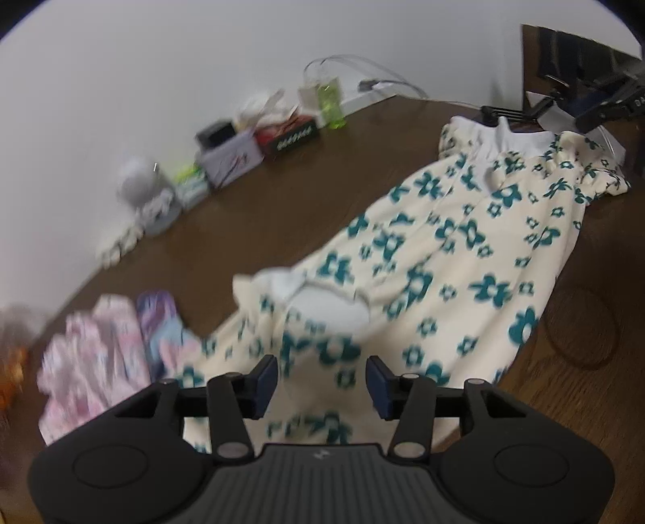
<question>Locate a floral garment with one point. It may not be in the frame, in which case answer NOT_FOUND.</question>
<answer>(443, 258)</answer>
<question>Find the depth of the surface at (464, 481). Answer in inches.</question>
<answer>approximately 1.7 inches</answer>
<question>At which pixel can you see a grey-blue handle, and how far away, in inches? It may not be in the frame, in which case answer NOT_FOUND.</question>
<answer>NOT_FOUND</answer>
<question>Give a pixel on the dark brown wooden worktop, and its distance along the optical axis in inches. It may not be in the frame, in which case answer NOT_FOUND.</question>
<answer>(281, 210), 13.3 inches</answer>
